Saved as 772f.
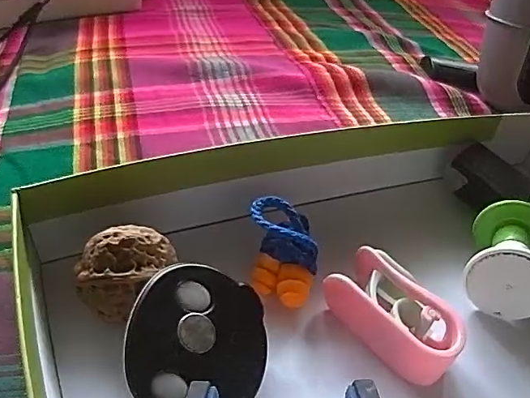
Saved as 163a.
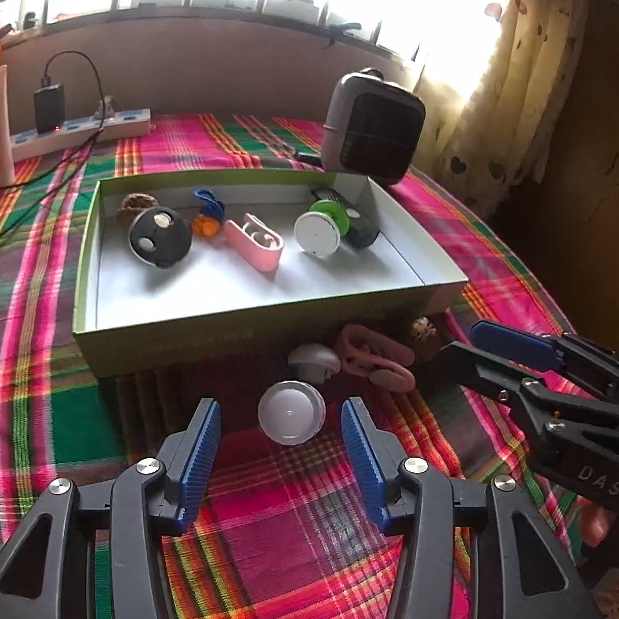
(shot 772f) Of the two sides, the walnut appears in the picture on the left.
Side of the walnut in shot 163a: right.
